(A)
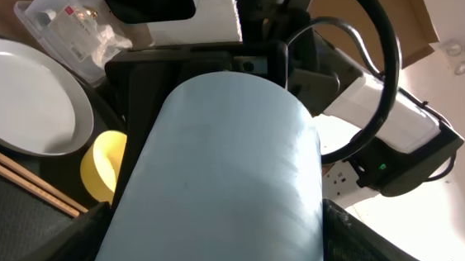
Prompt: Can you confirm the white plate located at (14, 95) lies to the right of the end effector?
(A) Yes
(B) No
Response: B

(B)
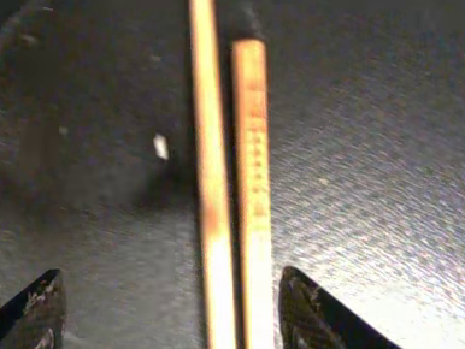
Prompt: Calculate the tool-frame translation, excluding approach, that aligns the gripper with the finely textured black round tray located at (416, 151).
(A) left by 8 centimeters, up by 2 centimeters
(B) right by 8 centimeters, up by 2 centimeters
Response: B

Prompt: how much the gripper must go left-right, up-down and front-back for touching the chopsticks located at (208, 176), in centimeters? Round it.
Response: right by 1 centimeter, up by 2 centimeters, forward by 3 centimeters

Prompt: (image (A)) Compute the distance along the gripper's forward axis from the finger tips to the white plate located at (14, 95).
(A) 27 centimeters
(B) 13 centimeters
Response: A

